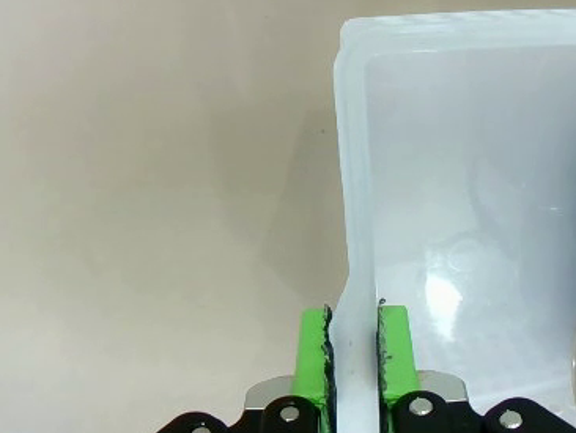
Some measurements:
1. Tell me how far into the scene the spot at (79,14) sits, measured from the camera. Answer in cm.
Close to 20.8 centimetres.
2. Tell me how far into the scene the spot at (98,424) sits, measured from the camera. Answer in cm.
Close to 31.5 centimetres.
3. Tell me how far into the scene the spot at (27,147) sits, measured from the camera. Answer in cm.
Close to 22.9 centimetres.
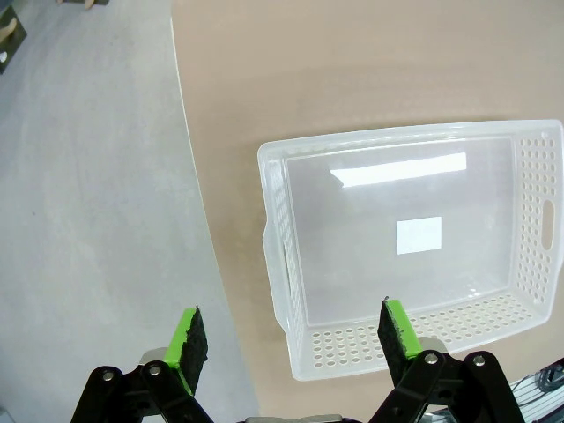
4. Tell me how far into the scene the spot at (307,401) sits, measured from the camera. Answer in cm.
Close to 36.0 centimetres.
5. Tell me how far into the scene the spot at (51,25) sits, measured from the camera. Answer in cm.
Close to 101.8 centimetres.
6. Tell me how far into the scene the spot at (464,278) sits, measured from the camera. Answer in cm.
Close to 32.3 centimetres.
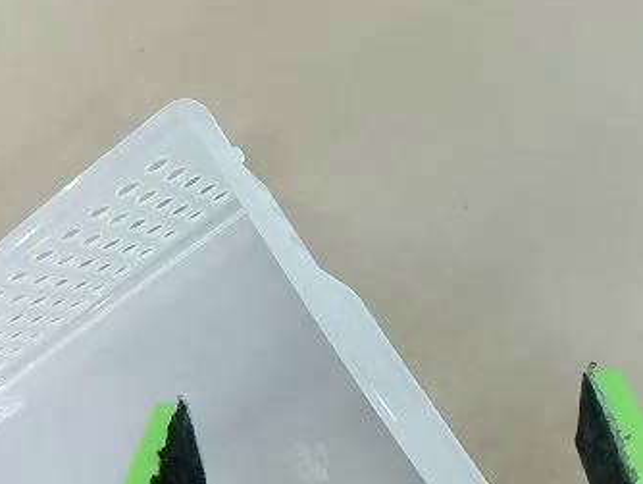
7. Tell me how far into the scene the spot at (189,191) sits, measured from the camera. Answer in cm.
Close to 21.3 centimetres.
8. Tell me how far into the scene the spot at (345,479) sits, measured from the camera. Answer in cm.
Close to 23.5 centimetres.
9. Tell me how far into the scene the spot at (382,91) sits, measured from the camera. Answer in cm.
Close to 25.0 centimetres.
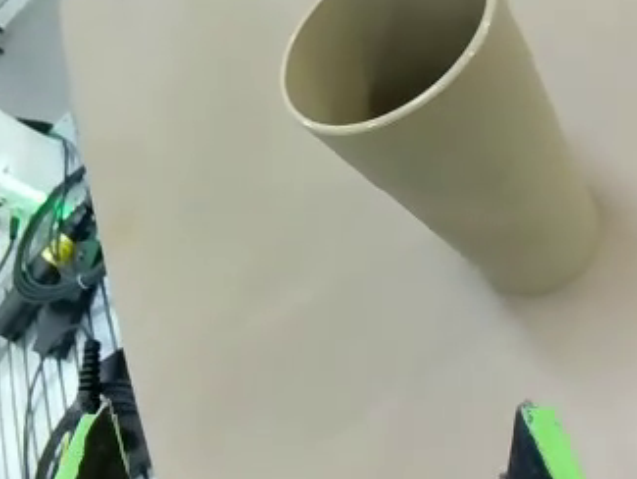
10. Tell me how far into the scene the spot at (49,57) sits, measured from the camera. Answer in cm.
Close to 319.9 centimetres.
11. Tell me how far into the scene the spot at (153,85) sits, measured from the camera. Answer in cm.
Close to 64.5 centimetres.
12. Tell me how far into the scene the spot at (2,97) sits, measured from the camera. Answer in cm.
Close to 336.1 centimetres.
